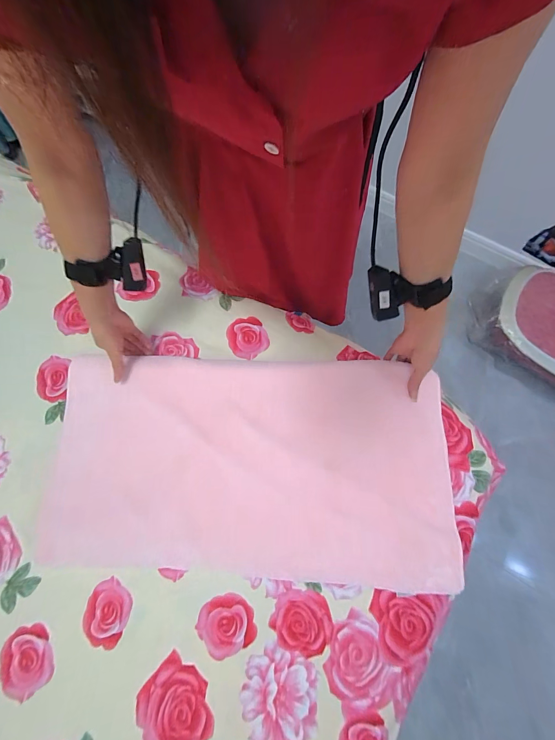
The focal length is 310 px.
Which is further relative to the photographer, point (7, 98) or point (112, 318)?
point (112, 318)

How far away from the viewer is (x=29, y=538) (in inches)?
20.53

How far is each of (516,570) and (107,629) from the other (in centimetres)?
114.2

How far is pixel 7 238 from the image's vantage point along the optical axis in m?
0.689

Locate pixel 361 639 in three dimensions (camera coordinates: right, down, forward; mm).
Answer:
(125, 400, 457)

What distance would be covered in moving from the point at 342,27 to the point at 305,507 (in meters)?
0.518

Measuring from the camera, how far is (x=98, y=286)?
0.425 m

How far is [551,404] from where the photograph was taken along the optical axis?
3.449 ft

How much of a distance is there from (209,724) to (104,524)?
1.063 feet

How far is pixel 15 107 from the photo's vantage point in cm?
27.3

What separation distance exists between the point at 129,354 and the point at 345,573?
50.6 centimetres

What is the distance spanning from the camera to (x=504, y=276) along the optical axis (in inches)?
43.10

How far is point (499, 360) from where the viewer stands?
108.9 cm

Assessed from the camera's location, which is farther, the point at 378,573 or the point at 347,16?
the point at 378,573

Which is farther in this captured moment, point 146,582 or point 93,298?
point 146,582

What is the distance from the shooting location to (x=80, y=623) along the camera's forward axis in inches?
18.83

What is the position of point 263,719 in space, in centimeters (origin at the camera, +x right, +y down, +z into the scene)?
(-2.0, 49.6, 43.7)

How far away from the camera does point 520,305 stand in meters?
1.042

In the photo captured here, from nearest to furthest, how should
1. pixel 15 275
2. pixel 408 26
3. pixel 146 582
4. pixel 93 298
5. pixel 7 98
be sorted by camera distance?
pixel 408 26, pixel 7 98, pixel 93 298, pixel 146 582, pixel 15 275

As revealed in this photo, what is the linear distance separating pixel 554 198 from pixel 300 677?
1359 millimetres

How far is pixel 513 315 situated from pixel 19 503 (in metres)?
1.396

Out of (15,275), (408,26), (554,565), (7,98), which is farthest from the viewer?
(554,565)

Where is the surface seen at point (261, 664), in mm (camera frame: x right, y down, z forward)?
(-24, 438, 459)
